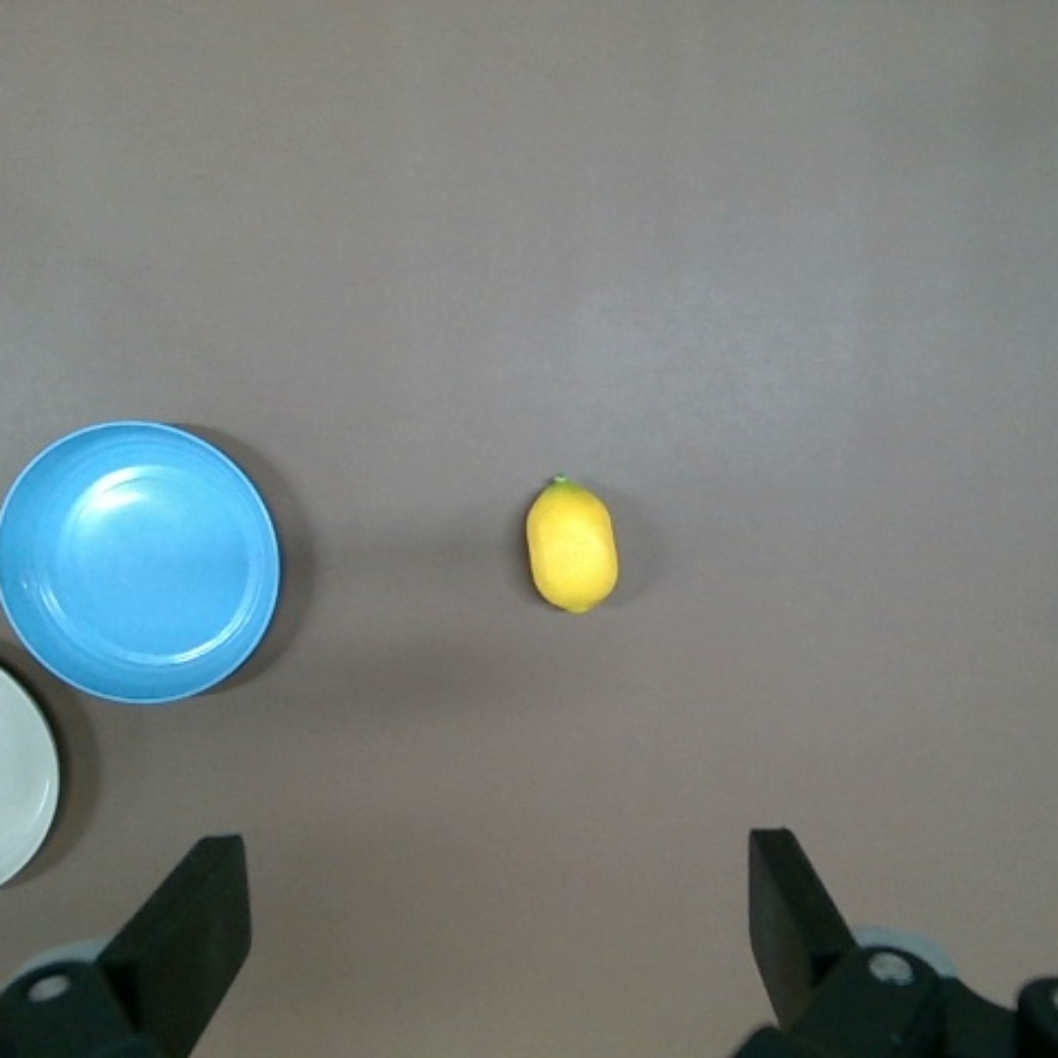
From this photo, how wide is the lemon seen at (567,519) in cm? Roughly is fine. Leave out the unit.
6
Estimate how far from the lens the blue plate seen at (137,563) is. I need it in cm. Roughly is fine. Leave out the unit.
61
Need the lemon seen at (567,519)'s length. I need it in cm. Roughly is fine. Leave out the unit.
9
